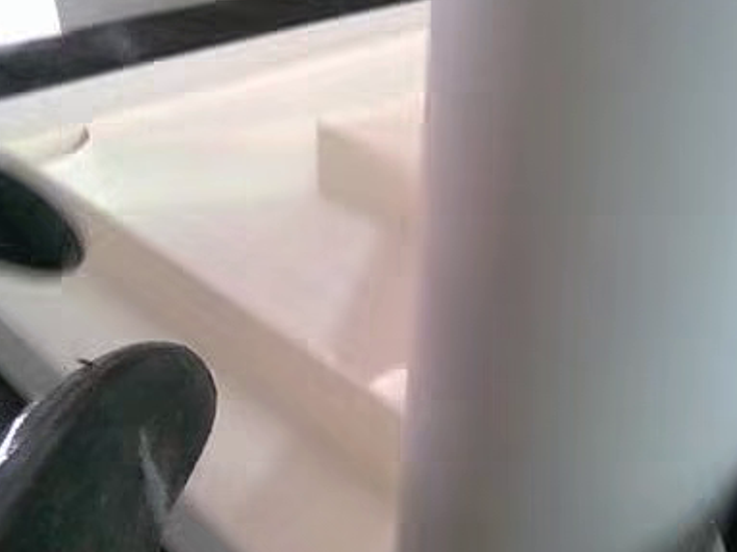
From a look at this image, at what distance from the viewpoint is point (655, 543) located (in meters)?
0.07

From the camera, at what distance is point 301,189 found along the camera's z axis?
0.34 meters

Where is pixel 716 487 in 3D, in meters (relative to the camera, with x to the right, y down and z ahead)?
(0.031, 0.019, 0.070)

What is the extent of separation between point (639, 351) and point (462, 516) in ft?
0.07

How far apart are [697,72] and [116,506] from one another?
0.194 feet

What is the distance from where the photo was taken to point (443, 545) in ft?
0.24

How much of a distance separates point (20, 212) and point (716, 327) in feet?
0.52

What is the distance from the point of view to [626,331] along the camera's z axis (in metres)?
0.06

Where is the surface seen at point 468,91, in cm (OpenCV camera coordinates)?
(0.8, -1.4, 6.1)

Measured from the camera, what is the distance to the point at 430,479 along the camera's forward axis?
74 millimetres

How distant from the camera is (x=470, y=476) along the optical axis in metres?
0.07

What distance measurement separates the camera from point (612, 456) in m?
0.07

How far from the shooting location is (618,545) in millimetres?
68

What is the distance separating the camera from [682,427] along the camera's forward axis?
0.07 m

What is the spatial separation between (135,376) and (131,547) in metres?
0.02

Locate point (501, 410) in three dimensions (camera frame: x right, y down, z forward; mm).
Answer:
(11, 11, 65)

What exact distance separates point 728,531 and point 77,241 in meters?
0.16
